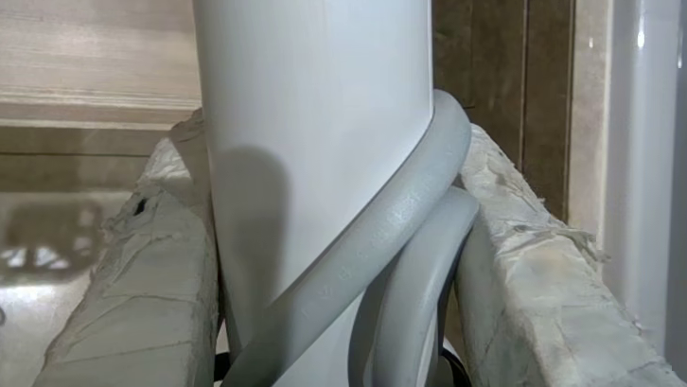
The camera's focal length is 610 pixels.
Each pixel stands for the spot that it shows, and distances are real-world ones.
The point at (554,26) to the point at (32,281), how far? Answer: 741 mm
does the camera sit more than 400 mm from the point at (12,375) Answer: yep
Distance from the point at (82,37) to the point at (681,193)? Answer: 596 mm
What's the camera's distance to the point at (82,37)? Answer: 636 mm
How much farther away does the point at (32,281) sit than the point at (554,26)? Answer: 285 mm
